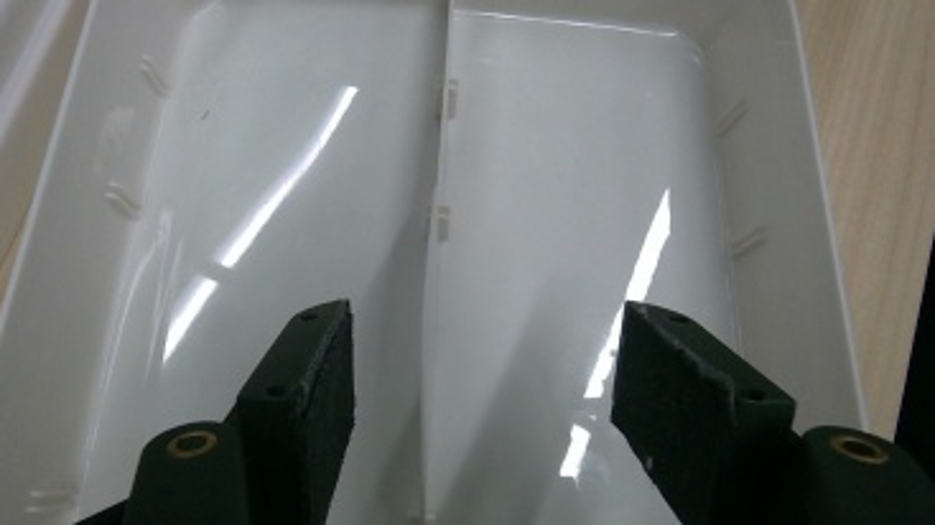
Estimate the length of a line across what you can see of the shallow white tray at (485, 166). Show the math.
Physical size: about 18.0 cm
Edge pixels: (6, 305), (842, 305)
Apparent size = 842 - 6 = 836 px
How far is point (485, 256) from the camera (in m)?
0.154
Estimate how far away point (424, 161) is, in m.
0.162
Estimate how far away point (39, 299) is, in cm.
12.2
